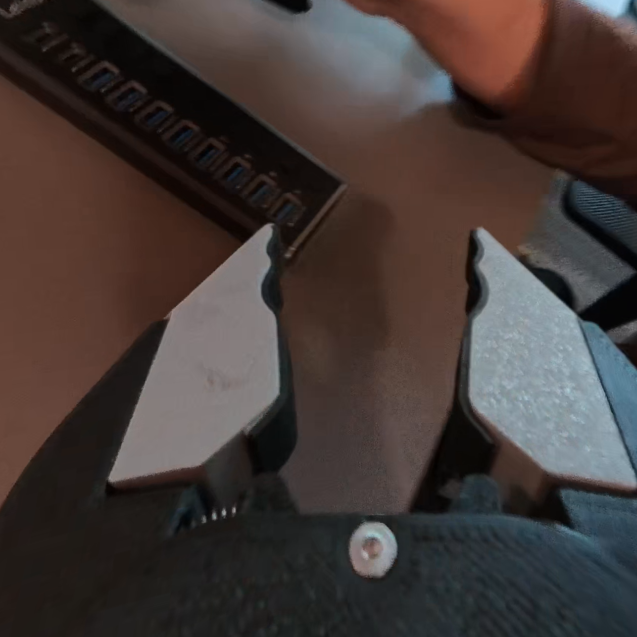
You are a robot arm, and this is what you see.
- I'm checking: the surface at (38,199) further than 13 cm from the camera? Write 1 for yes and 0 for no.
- 1
